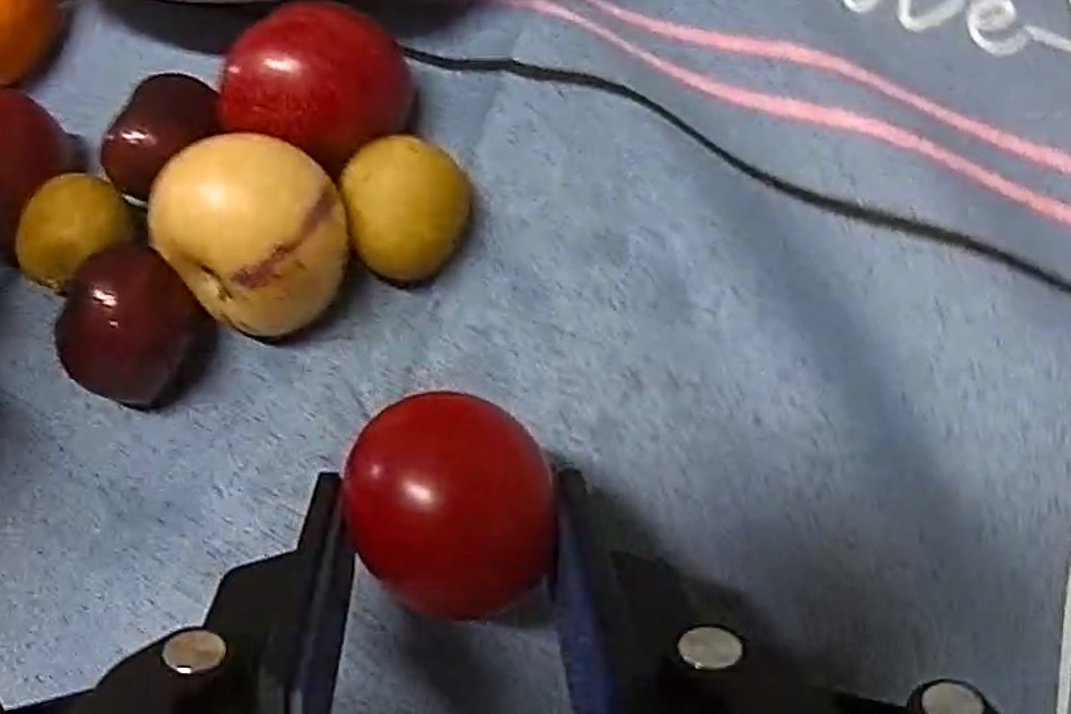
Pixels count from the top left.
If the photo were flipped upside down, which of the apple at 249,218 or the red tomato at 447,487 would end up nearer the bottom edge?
The apple

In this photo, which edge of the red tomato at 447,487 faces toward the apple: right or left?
Left

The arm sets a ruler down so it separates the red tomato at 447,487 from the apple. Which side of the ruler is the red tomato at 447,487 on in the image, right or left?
Right

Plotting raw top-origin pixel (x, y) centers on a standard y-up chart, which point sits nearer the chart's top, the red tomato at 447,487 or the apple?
The red tomato

